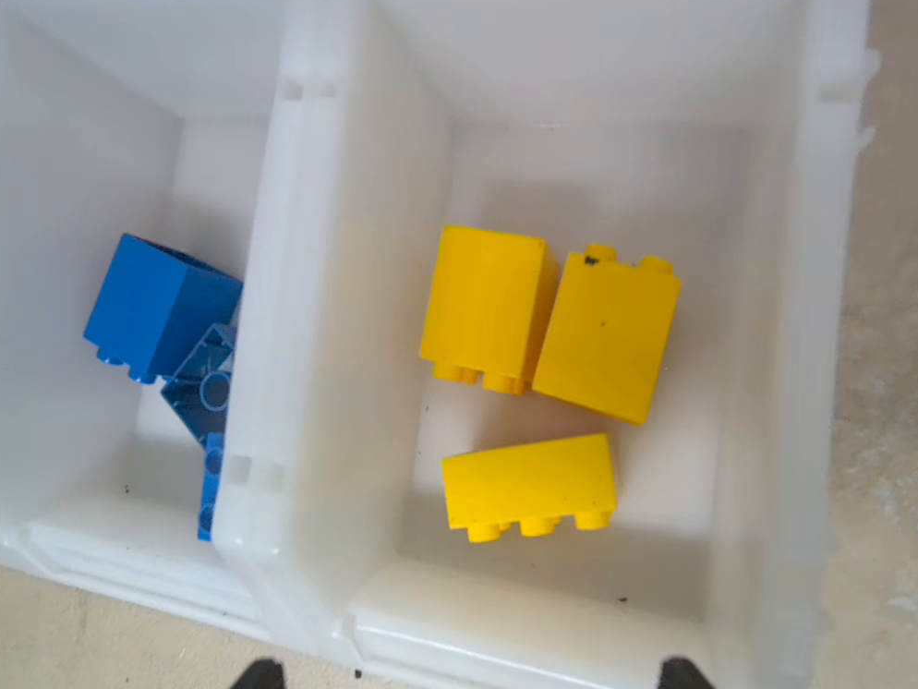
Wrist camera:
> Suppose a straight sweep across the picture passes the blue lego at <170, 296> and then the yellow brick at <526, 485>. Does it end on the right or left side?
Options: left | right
right
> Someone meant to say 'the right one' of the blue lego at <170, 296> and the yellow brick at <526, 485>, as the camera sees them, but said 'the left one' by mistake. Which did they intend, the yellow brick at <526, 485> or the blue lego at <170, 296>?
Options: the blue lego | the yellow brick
the yellow brick
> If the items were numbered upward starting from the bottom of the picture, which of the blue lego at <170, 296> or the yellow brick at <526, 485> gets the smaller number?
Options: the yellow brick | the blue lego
the yellow brick
